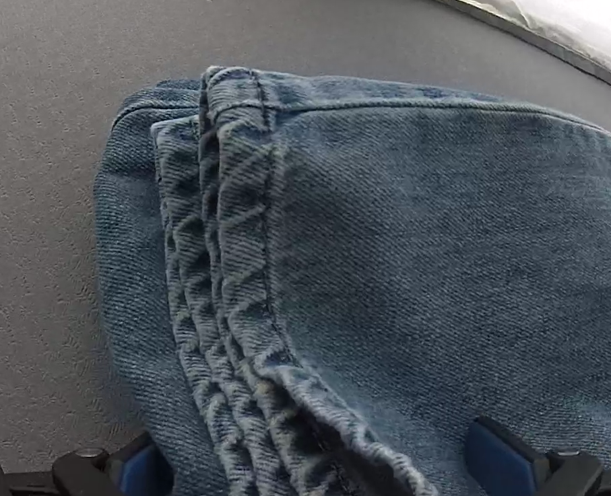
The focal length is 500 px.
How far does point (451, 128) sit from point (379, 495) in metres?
0.110

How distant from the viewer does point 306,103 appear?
13.8 cm

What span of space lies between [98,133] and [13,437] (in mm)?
122

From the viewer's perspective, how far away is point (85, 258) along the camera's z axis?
6.35 inches

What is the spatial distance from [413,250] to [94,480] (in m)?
0.098

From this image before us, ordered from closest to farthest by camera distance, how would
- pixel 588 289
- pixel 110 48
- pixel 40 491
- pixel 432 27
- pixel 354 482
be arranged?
pixel 40 491 → pixel 354 482 → pixel 588 289 → pixel 110 48 → pixel 432 27

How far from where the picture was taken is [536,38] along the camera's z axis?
343 mm

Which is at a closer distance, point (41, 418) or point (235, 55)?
point (41, 418)

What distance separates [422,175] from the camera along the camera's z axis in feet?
0.473

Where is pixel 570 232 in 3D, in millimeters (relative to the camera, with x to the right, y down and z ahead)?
(90, -7, 156)

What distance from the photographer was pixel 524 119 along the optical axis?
0.162 m

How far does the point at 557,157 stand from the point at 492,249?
0.050 metres

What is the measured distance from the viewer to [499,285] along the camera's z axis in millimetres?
143

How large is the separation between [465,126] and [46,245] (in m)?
0.146

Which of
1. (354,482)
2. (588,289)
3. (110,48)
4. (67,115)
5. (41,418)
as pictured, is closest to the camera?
(354,482)

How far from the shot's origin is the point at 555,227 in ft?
0.507

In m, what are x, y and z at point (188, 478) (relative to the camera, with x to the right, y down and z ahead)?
(-0.027, 0.052, 0.105)

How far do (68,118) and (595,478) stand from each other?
0.217 metres

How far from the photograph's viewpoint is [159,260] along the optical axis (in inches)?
5.19

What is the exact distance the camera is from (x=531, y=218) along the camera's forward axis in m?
0.153

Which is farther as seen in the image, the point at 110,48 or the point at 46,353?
the point at 110,48

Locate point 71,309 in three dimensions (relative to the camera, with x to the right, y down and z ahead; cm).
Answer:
(-7.6, 1.8, 15.1)

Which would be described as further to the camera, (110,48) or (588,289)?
(110,48)
